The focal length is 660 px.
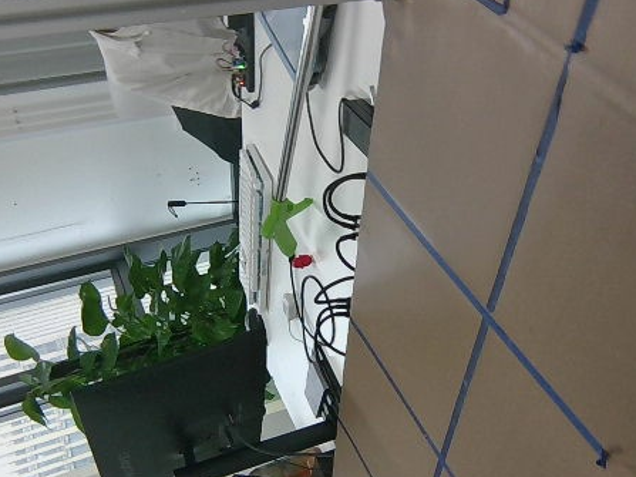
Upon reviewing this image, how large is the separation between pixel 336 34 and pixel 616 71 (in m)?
0.565

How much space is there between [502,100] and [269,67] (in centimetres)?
75.3

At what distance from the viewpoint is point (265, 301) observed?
1.586 m

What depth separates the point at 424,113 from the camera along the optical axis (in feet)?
1.969

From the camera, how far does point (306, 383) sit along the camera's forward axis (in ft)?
4.418

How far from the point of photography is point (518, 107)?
0.481m

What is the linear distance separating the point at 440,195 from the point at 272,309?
100.1cm

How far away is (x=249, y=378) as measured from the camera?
1157 mm

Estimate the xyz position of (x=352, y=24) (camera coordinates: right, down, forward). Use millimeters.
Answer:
(44, -272, 857)

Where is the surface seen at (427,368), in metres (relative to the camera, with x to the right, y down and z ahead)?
(0.119, 0.141, 0.711)

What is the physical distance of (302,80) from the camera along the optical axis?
91.0 centimetres

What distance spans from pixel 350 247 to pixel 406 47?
0.371 metres

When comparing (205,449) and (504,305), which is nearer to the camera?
(504,305)

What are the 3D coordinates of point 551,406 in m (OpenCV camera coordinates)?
(0.188, 0.135, 0.524)

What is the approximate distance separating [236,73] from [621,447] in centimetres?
103.9

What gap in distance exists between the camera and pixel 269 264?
1492 millimetres

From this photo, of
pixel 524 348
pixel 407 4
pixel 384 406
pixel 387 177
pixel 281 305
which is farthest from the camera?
pixel 281 305

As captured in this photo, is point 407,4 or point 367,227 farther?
point 367,227

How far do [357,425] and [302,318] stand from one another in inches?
15.56

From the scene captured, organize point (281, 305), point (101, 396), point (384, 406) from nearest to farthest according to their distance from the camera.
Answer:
1. point (384, 406)
2. point (101, 396)
3. point (281, 305)

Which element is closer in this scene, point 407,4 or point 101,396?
point 407,4

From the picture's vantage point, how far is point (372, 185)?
0.734 metres

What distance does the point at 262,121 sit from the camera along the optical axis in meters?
1.297
